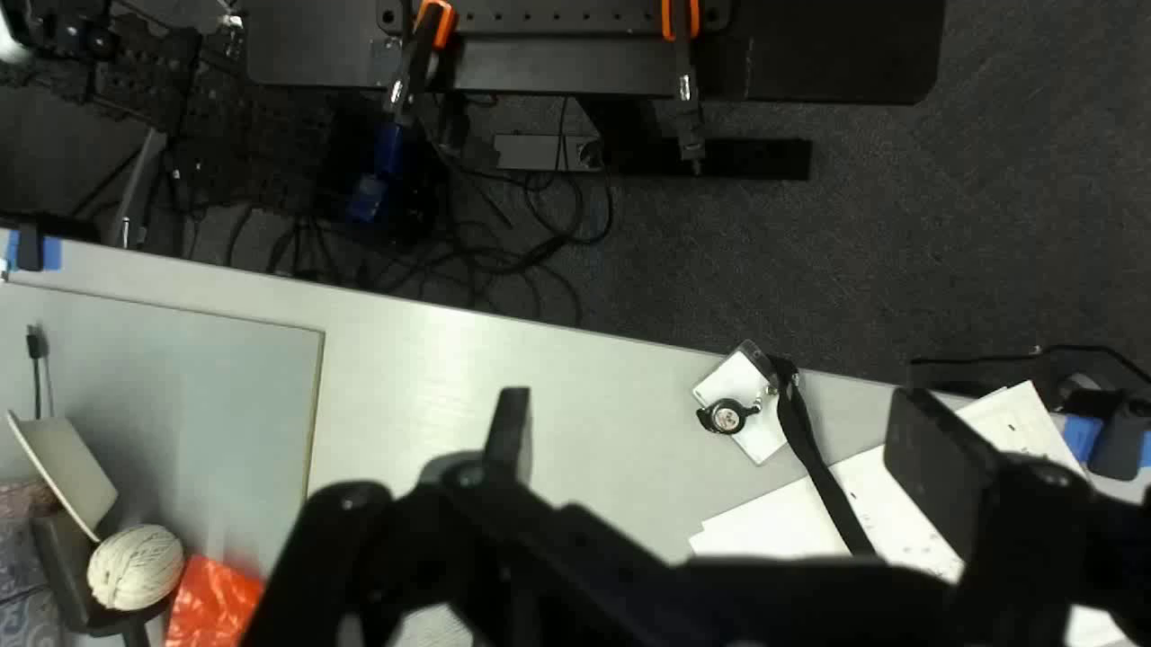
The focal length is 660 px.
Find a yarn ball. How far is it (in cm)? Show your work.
Pixel: (138, 558)
Edge pixels: (121, 532), (151, 604)
Size in pixels = sqrt((151 - 121)^2 + (604 - 532)^2) = 78 px
True size: about 7.7 cm
Depth = focal length * true size / size in pixels = 660 * 7.7 / 78 = 65.2 cm
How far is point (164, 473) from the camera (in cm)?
70.3
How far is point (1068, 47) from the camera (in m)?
1.141
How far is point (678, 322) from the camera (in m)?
1.332
